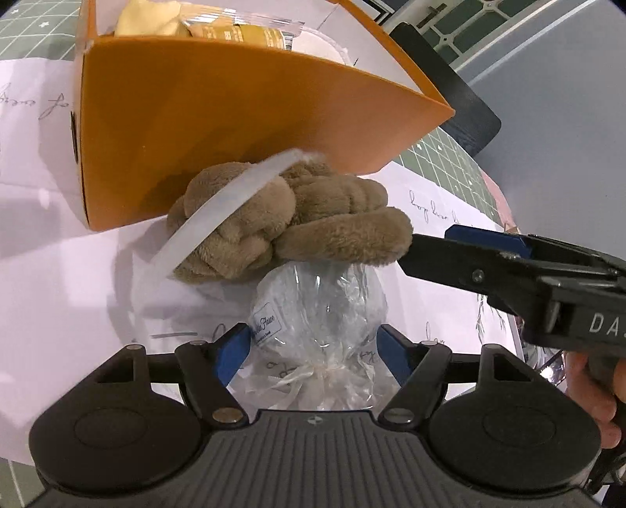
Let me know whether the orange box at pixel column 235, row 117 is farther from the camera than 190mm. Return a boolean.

False

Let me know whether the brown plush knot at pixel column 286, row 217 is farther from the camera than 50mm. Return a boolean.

True

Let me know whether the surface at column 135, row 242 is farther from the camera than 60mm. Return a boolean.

True

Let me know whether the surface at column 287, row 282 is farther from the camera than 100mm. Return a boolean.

True

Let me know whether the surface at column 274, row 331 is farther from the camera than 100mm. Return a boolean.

True

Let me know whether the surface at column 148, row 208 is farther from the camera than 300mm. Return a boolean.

False

